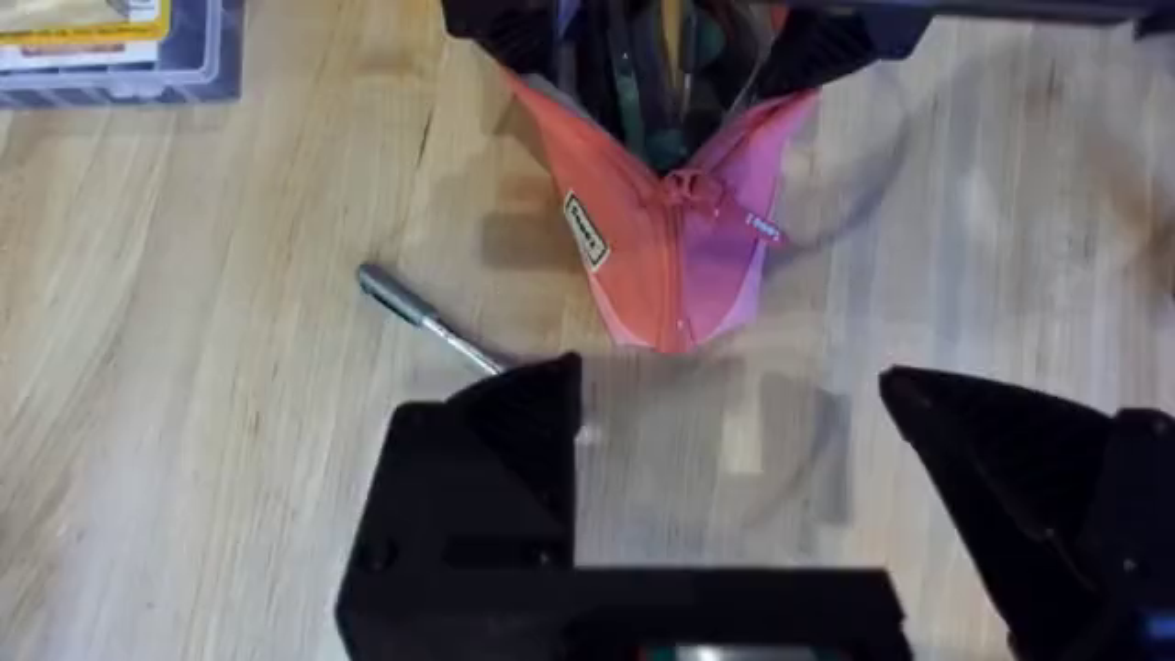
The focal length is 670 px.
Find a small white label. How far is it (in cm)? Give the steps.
Location: (593, 246)
Endpoints: (564, 201), (603, 263)
Span in pixels = √((603 - 564)² + (263 - 201)²) = 73 px
True span ≈ 3.4 cm
Distance from the camera = focal length × true span / span in pixels = 670 × 3.4 / 73 = 31.2 cm
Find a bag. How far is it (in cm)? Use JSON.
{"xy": [674, 232], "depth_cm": 27.1}
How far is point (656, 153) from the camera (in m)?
0.319
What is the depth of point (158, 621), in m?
0.332
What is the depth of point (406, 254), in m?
0.359
